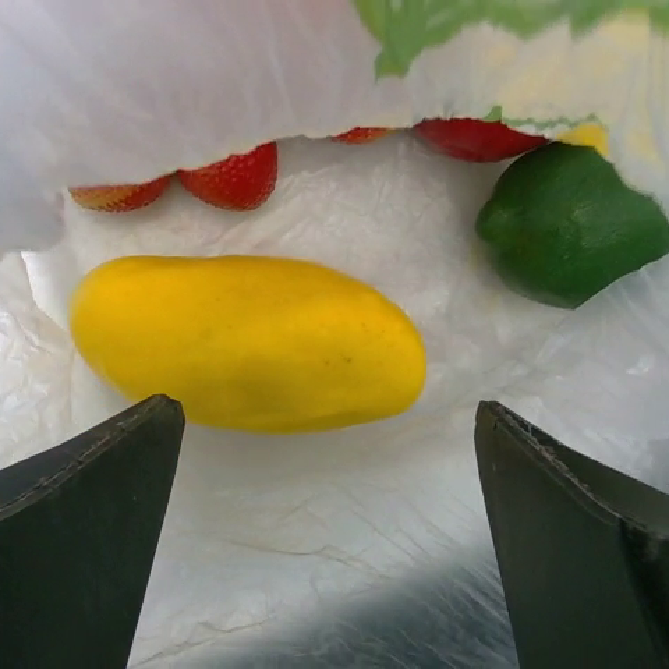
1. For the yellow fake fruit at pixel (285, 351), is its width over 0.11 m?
No
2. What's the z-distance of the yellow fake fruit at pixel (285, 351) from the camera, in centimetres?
19.4 cm
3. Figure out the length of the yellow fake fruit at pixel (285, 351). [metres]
0.115 m
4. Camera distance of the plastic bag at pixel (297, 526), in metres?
0.248 m
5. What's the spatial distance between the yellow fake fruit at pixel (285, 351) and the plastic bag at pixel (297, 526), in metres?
0.090 m
